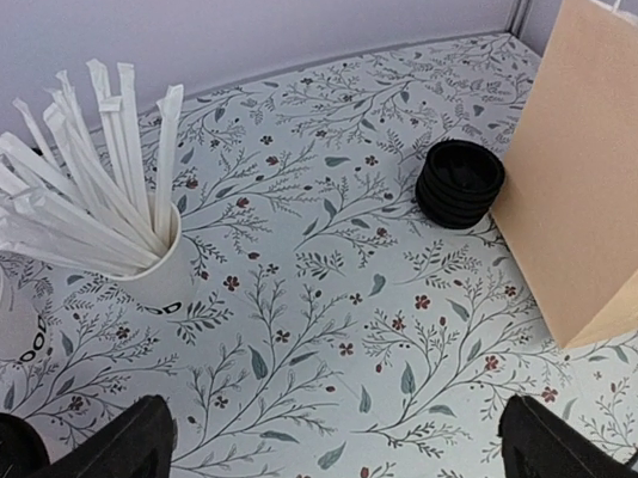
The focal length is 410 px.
Q1. To grab the white cup seen at 163,288, do I steer left or right? Reply in plain English.
A1. Pretty sure it's left.

Q2. Looking down the gripper's axis, how far ahead of the tips is the white cup seen at 163,288? Reply in plain English.
A2. 20.5 cm.

Q3. Fingertips to the paper bag seen at 608,206: how far? Reply in plain English.
A3. My estimate: 29.4 cm.

